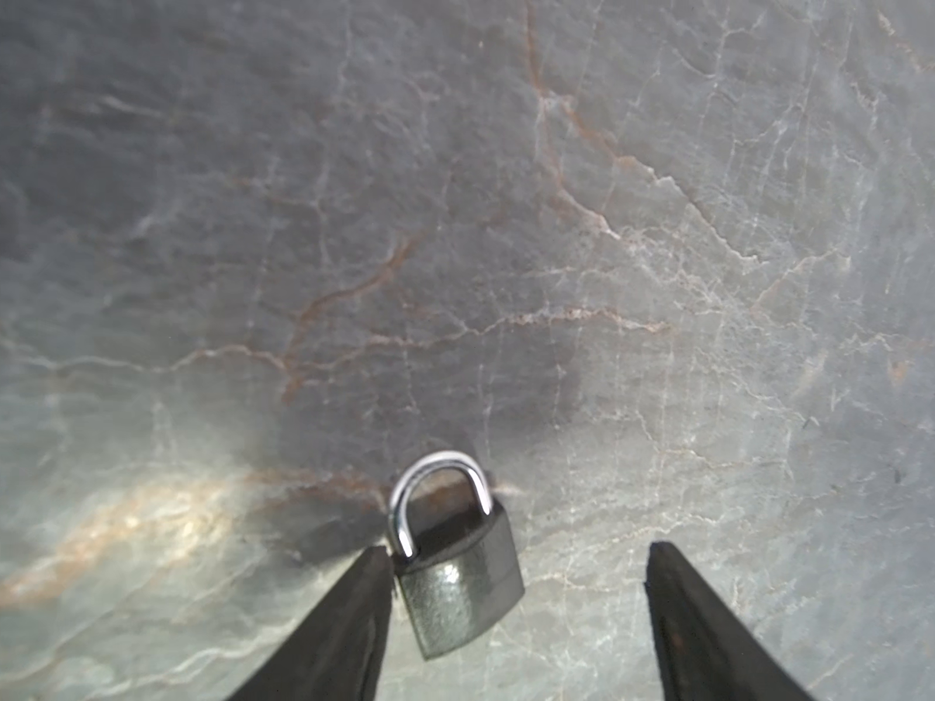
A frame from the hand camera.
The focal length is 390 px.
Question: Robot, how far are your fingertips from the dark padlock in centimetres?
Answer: Around 1.8cm

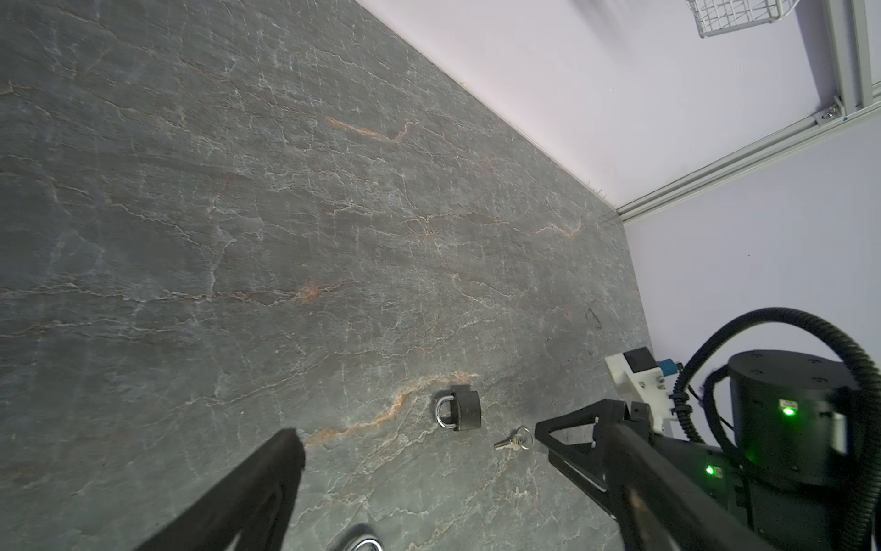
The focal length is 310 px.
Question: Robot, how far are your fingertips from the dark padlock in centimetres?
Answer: Around 20.8cm

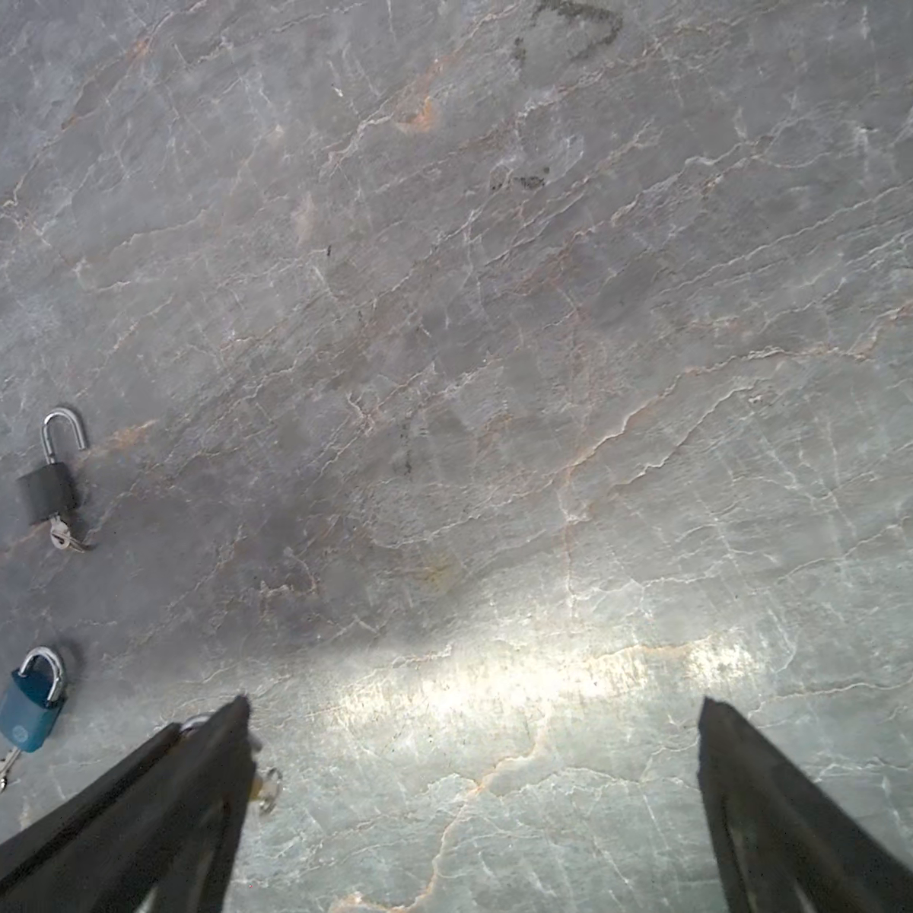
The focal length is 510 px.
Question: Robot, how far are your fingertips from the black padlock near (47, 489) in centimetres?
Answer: Around 34.1cm

